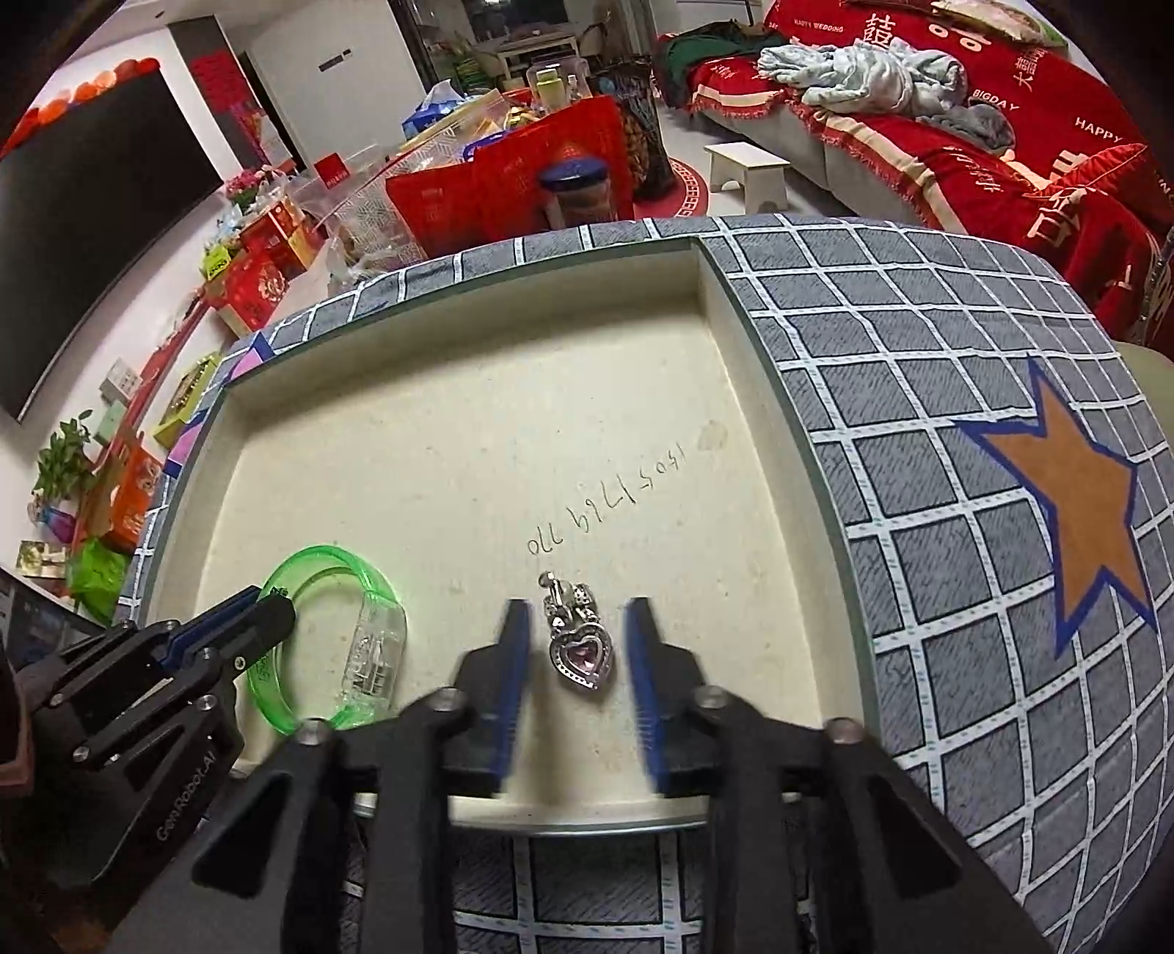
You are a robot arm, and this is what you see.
For the heart pendant at (x=580, y=654), is its width over 3.7 centimetres? Yes or no?
Answer:
no
What distance is the heart pendant at (x=580, y=654) from the camera at? Round it.
Answer:
12 centimetres
Calculate the distance from the heart pendant at (x=580, y=654) to the tray at (x=593, y=419). Round it.
Answer:
9 centimetres
